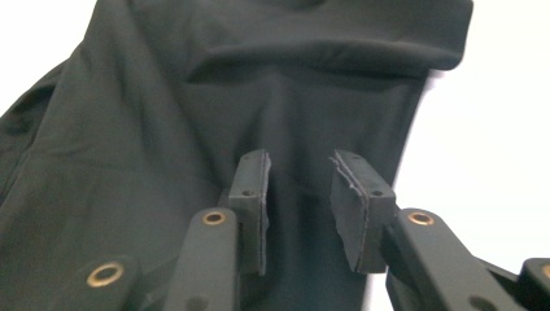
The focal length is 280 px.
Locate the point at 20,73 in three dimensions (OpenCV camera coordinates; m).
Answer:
(-0.174, -0.056, 0.191)

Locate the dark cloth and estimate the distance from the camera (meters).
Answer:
(195, 97), 0.173 meters

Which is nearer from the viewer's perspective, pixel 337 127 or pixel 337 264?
pixel 337 264

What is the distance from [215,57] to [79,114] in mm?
89

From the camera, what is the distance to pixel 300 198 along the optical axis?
0.13m

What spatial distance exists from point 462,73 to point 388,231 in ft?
0.52

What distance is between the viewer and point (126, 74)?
17.9 cm

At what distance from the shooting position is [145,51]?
0.18 meters

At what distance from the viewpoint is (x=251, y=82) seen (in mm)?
175

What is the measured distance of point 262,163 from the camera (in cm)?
9.7

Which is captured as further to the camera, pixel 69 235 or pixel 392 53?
pixel 392 53

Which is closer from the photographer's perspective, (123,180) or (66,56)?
(123,180)

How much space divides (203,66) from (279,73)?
49mm

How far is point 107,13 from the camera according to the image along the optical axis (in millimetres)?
196

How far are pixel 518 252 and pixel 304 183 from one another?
0.294 feet

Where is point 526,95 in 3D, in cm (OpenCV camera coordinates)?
(15.2, -3.6, 16.9)

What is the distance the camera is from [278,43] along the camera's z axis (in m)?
0.18

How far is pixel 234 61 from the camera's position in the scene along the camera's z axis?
0.18 metres
